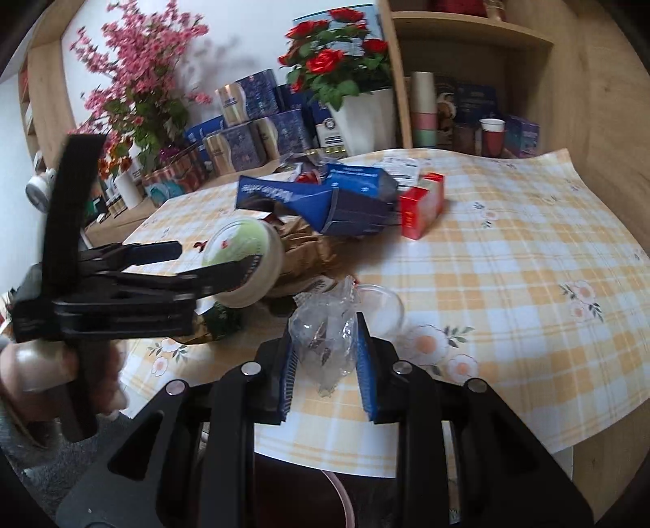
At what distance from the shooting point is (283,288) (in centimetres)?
24.2

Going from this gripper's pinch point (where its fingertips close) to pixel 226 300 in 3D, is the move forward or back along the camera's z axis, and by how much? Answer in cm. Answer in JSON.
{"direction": "forward", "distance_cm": 7.6}

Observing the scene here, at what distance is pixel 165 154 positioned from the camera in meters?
0.900

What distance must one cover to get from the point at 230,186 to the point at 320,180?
0.355 m

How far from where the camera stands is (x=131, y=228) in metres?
0.920

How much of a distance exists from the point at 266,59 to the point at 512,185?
92.2 centimetres

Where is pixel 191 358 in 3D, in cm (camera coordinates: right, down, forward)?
(-14.0, 10.2, 22.1)

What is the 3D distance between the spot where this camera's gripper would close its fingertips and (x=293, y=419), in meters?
0.094

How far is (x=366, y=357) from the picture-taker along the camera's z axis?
0.294 ft

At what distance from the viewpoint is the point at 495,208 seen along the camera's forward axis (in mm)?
311

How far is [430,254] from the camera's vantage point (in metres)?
0.271

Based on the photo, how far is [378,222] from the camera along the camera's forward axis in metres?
0.283

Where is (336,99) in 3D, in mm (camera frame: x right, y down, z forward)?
(23, -322, 428)

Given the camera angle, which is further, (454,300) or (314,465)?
(454,300)

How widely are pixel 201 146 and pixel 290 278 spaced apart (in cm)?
91.2

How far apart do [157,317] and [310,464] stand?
13.9cm

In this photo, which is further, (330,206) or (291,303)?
(291,303)

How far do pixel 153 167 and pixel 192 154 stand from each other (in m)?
0.364

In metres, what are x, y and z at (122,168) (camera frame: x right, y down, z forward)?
(-1.013, -0.460, 0.880)

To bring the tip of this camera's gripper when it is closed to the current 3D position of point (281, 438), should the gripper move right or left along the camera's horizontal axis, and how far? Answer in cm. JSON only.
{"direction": "left", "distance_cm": 3.4}

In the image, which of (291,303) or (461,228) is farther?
(461,228)

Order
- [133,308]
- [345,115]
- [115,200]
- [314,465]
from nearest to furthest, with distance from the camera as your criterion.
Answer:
[133,308] < [314,465] < [345,115] < [115,200]

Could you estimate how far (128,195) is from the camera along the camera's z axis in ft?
3.188

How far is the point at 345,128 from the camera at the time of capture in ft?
1.803

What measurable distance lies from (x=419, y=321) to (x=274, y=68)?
98.2 centimetres

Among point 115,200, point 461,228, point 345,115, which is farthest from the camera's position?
point 115,200

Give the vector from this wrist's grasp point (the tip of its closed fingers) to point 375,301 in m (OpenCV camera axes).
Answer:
(0.047, 0.003, 0.107)
